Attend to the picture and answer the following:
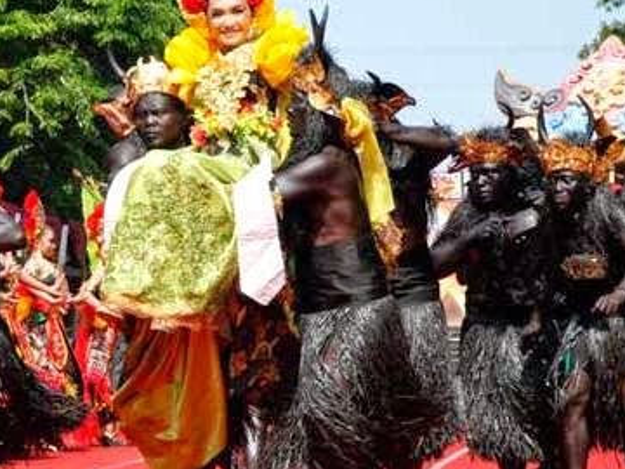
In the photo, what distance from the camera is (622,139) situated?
12.5 m

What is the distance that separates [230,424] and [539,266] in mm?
2150

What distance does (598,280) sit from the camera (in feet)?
33.4

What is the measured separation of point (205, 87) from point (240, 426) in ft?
5.59

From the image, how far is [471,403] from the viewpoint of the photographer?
1063 cm

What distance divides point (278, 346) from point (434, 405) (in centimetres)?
74

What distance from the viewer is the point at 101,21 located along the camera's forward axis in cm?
4408

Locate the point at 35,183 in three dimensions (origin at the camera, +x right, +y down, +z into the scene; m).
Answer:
(-6.09, -1.13, 44.84)

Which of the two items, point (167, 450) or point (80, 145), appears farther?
point (80, 145)

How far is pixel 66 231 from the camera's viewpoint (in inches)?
1433

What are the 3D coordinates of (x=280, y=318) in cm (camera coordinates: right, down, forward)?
(-14, 38, 916)

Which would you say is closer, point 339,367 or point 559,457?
point 339,367

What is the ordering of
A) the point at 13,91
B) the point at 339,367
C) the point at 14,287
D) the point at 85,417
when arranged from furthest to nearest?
the point at 13,91
the point at 14,287
the point at 85,417
the point at 339,367

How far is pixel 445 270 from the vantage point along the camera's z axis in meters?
10.8

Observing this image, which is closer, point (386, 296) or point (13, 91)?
point (386, 296)

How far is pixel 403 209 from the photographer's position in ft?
32.9

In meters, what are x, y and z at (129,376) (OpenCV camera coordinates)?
(-0.82, 0.63, 9.12)

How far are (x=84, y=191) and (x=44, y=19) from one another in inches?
1153

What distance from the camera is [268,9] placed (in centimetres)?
1050

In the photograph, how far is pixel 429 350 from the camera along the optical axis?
975cm

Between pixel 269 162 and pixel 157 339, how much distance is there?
94 centimetres

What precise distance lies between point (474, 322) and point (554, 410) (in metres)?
0.92

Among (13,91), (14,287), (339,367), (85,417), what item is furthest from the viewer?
(13,91)
